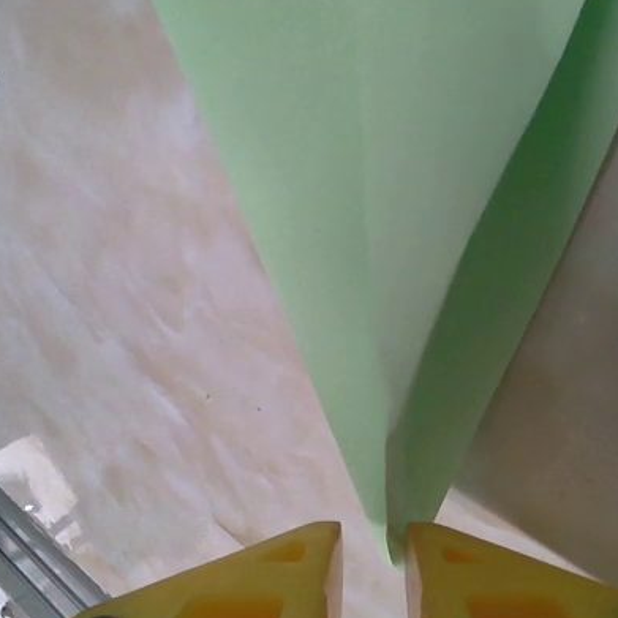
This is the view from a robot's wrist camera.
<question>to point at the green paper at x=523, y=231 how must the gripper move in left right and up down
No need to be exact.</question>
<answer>19 mm to the right, 47 mm up.</answer>
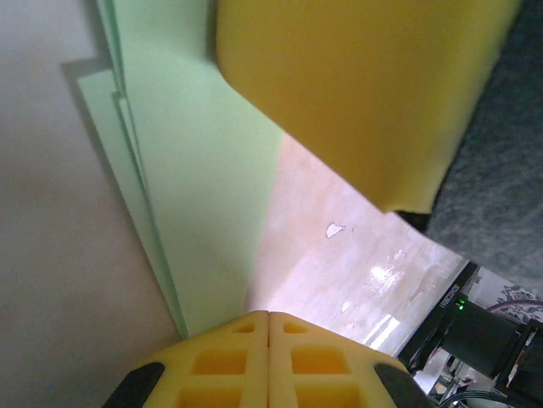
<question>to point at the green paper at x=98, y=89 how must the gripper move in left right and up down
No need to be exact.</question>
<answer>23 mm to the left, 66 mm up.</answer>
